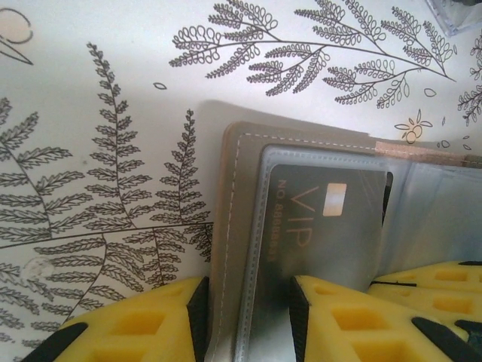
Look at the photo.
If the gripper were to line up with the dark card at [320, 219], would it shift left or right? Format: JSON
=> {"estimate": "right"}
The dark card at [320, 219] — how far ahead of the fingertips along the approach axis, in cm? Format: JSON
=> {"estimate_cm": 1}
